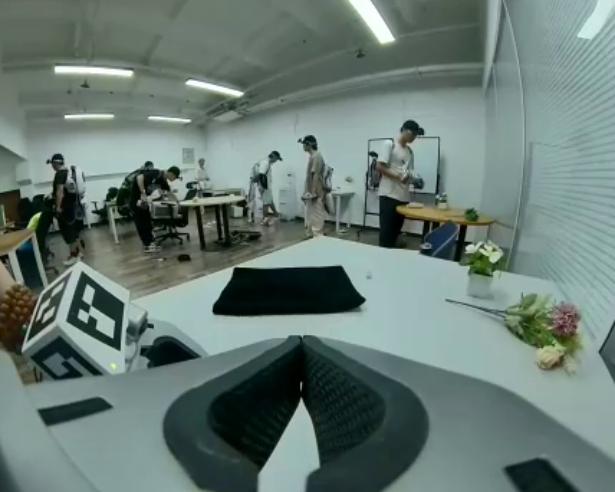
Point (295, 104) lies at roughly 14.3 ft from the camera.
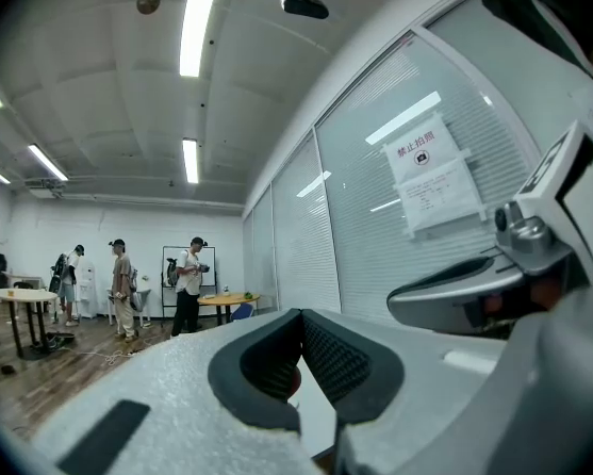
Point (258, 250) lies at roughly 8.9 ft from the camera.
